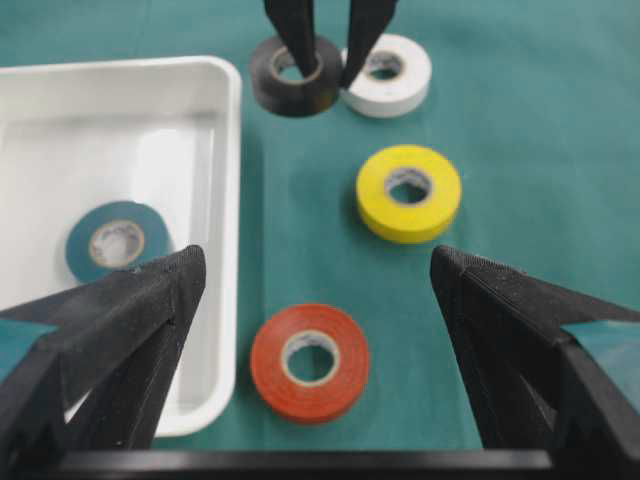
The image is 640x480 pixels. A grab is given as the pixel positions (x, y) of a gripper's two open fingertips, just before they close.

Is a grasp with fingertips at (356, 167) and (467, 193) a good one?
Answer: Yes

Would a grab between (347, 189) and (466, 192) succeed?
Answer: Yes

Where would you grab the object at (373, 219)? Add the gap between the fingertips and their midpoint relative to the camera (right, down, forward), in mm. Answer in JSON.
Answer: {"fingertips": [[346, 188], [467, 207]], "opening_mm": 90, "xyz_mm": [67, -28, 476]}

